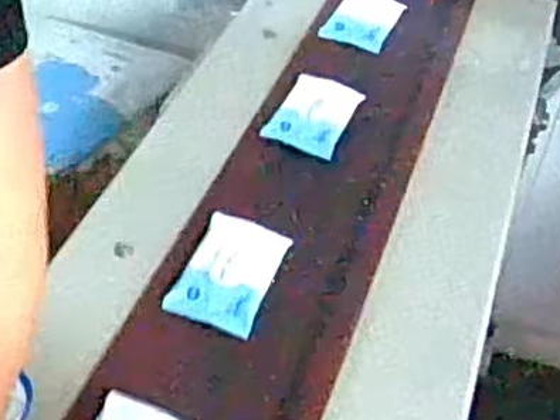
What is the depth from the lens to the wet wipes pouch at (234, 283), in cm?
93.7
